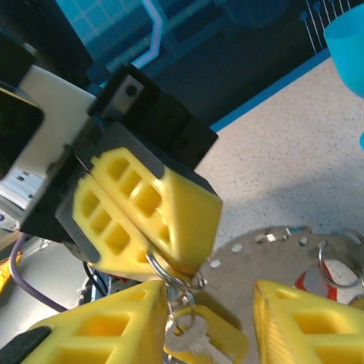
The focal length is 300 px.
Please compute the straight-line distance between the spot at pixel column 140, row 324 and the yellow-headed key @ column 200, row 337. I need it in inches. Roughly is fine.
The real-world distance between the spot at pixel column 140, row 324 and the yellow-headed key @ column 200, row 337 is approximately 2 in.
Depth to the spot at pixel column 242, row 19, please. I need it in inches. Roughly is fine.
Looking through the camera, the spot at pixel column 242, row 19 is about 25 in away.
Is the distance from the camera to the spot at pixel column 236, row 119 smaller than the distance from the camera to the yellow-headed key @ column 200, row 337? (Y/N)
N
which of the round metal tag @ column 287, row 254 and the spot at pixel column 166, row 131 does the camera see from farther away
Between the spot at pixel column 166, row 131 and the round metal tag @ column 287, row 254, the one that lies farther from the camera is the spot at pixel column 166, row 131.
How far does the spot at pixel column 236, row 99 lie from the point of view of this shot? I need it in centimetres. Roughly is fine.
In camera coordinates, the spot at pixel column 236, row 99 has a depth of 73 cm.
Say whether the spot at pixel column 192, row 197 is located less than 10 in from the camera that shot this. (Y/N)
Y
